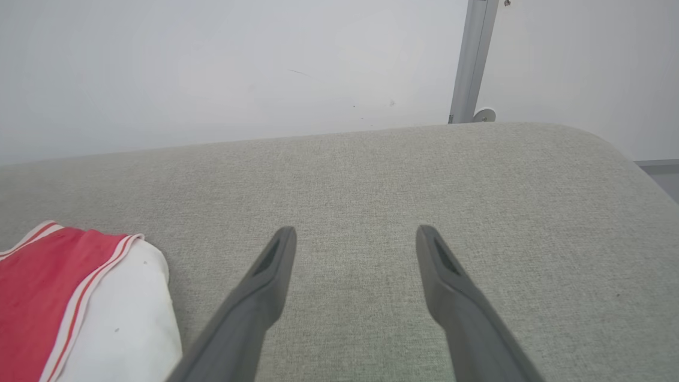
How far is the spot at pixel [299, 164] from where the picture was taken?
Answer: I'd say 304 millimeters.
How far is the spot at pixel [451, 100] from where the picture was taken?
Answer: I'd say 500 millimeters.
How far is the spot at pixel [164, 41] from where the picture was taken?
Answer: I'd say 415 millimeters.
How far is the spot at pixel [458, 75] from where the picture was taken?
Answer: I'd say 492 millimeters.
How far is the spot at pixel [613, 149] from where the picture was taken?
Answer: I'd say 294 millimeters.
How far is the spot at pixel [526, 156] from where the picture was taken?
Answer: I'd say 291 millimeters.
depth from camera for the spot at pixel [491, 115]
Answer: Approximately 547 millimeters.
